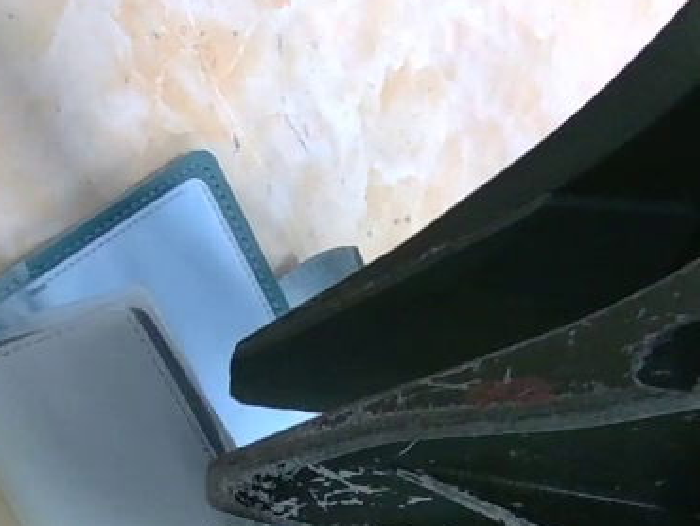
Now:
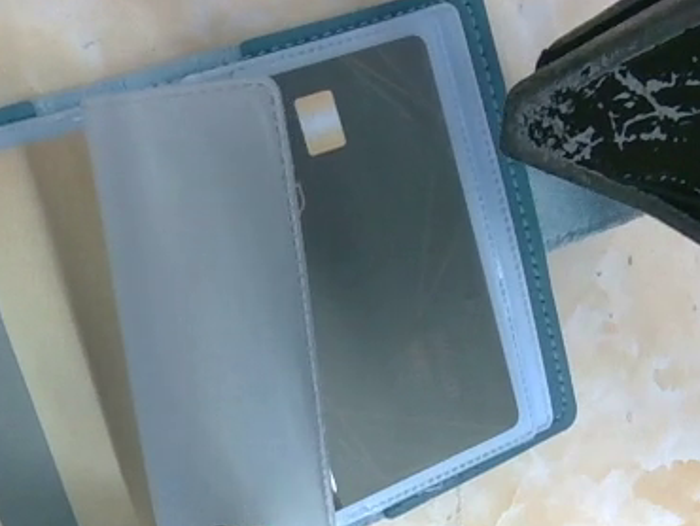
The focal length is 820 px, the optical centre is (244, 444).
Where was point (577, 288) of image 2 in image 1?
hidden
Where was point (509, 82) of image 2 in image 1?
[270, 250]
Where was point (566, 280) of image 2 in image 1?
hidden
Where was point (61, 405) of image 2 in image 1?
out of view
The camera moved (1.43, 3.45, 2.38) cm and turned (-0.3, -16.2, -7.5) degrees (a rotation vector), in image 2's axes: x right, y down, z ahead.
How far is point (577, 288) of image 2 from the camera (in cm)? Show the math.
Same point in image 1: hidden, so can't triangulate
Depth by eye: about 20.1 cm
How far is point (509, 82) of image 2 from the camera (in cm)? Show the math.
Same point in image 1: (270, 250)
Lens distortion: small
Without the rotation = (270, 250) rotated by (0.3, 16.2, 7.5) degrees = (538, 256)
Parallax in y = 256 - 82 = 174 px
Pixels from centre = 256 - 444 = -188 px
Depth = (focal length * move down - pixels from centre * move ahead) / parallax = (820 * 3.45 - (-188) * 2.38) / 174 = (2829 - (-447.44)) / 174 = 3276.44 / 174 = 18.8 cm
